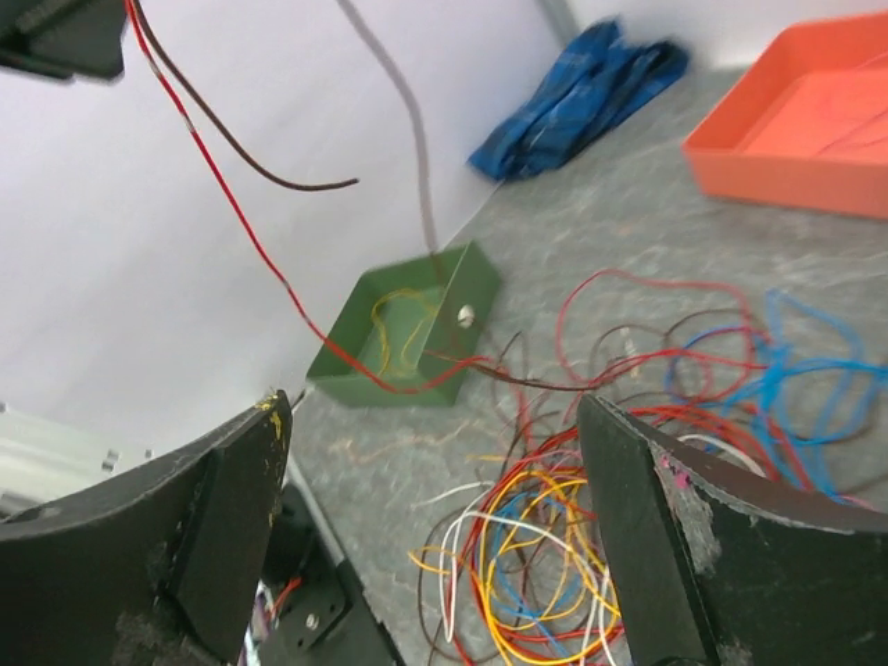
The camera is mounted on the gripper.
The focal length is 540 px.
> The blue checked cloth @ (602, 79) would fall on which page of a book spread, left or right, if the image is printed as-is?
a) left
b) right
b
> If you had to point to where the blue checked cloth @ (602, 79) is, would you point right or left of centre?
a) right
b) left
a
